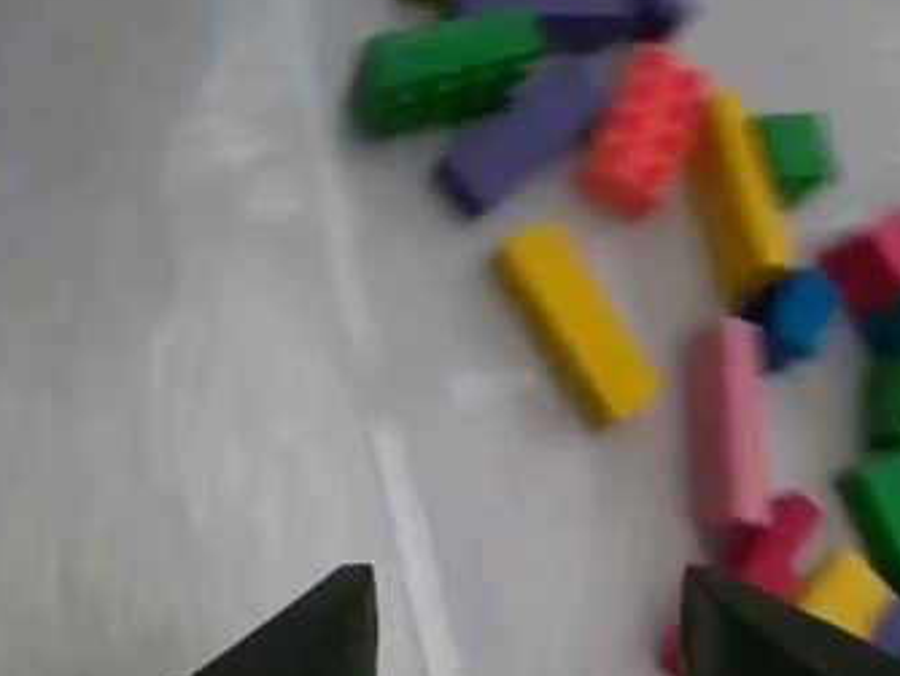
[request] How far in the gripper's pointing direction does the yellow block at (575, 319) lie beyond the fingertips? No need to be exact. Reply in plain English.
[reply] It's 213 mm.
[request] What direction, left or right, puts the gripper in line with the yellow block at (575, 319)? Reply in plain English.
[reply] My answer: right.
